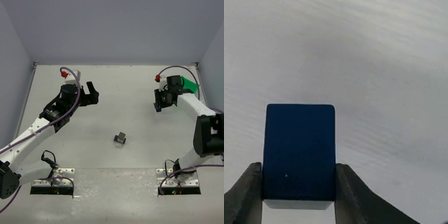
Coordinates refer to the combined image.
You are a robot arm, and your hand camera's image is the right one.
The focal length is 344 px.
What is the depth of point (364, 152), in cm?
22.5
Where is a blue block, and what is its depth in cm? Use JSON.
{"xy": [298, 150], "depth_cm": 14.1}
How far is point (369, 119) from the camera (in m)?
0.219
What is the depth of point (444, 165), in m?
0.223
